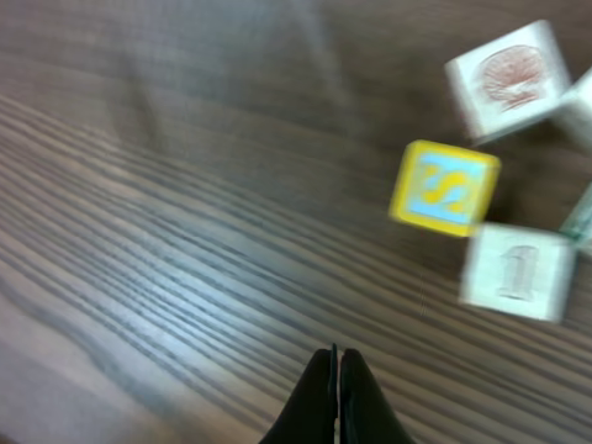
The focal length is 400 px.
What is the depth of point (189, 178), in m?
0.206
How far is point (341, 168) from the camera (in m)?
0.183
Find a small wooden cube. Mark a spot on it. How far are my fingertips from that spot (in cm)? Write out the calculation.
Where the fingertips would meet: at (337, 367), depth ≈ 9.5 cm
Small wooden cube: at (509, 78), depth ≈ 13.4 cm
Forward = object depth - fingertip depth = 13.4 - 9.5 = 3.9 cm
Right of the fingertips ≈ 5.8 cm
Down from the fingertips ≈ -8.3 cm
Total distance = √(forward² + right² + down²) = √(3.9² + 5.8² + (-8.3)²) = 10.9 cm
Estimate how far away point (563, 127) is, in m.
0.157
